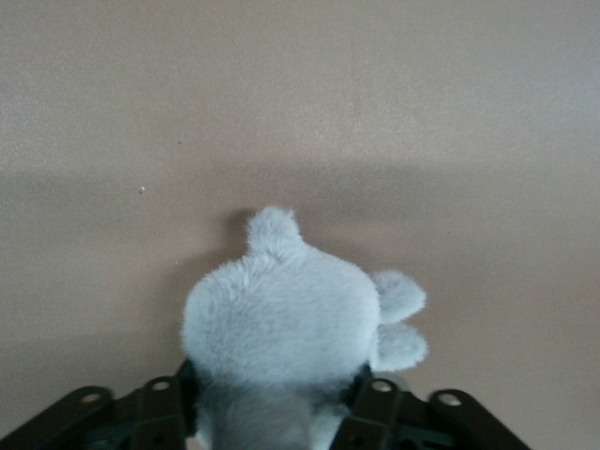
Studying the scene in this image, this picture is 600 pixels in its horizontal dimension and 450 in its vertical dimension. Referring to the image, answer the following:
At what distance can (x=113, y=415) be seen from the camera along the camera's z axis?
10.9 cm

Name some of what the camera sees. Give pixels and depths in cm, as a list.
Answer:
- pale grey fluffy plush toy (281, 323): 11.9 cm

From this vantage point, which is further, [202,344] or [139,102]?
[139,102]

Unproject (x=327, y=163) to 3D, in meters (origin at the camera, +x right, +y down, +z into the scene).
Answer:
(0.012, -0.031, 0.173)

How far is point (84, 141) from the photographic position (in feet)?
0.471

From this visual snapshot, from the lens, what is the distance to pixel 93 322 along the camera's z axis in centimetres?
15.6

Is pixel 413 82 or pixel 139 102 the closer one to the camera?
pixel 139 102

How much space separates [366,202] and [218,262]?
0.077m

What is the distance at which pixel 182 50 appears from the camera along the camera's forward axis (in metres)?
0.148

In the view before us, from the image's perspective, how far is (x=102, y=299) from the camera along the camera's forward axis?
0.510 feet

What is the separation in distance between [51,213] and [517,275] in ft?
0.802

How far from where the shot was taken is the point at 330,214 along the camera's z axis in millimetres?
178

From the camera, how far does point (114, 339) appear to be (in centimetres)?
16.0

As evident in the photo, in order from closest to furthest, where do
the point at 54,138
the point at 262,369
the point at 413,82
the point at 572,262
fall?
the point at 262,369 < the point at 54,138 < the point at 413,82 < the point at 572,262

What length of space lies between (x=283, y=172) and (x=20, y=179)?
105 mm

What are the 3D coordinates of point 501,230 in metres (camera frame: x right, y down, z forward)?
(0.115, 0.001, 0.209)

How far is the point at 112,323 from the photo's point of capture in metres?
0.158

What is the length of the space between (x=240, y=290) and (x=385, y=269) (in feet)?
0.312
